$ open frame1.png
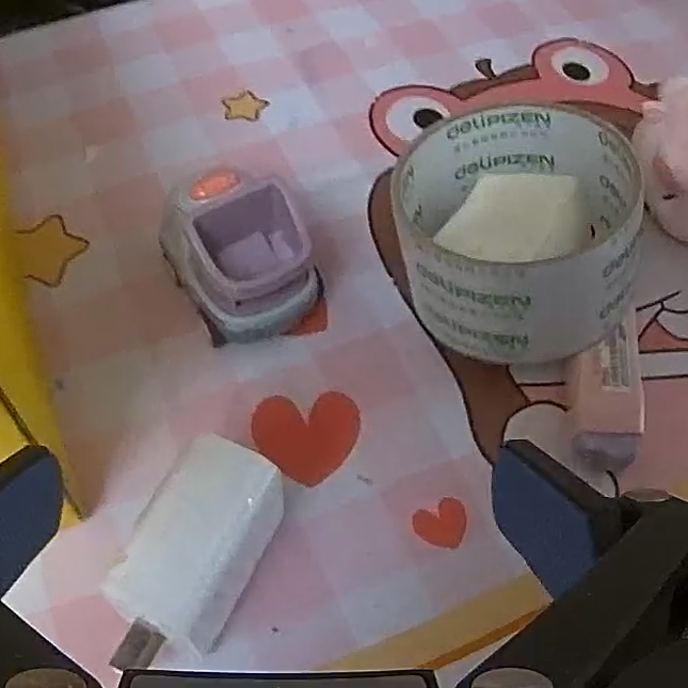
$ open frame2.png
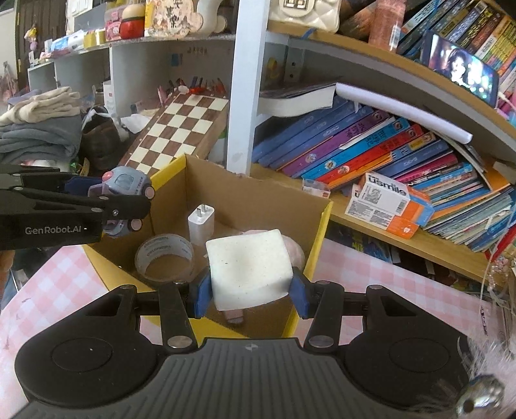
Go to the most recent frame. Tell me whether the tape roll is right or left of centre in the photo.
left
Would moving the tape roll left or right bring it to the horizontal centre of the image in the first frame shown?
left
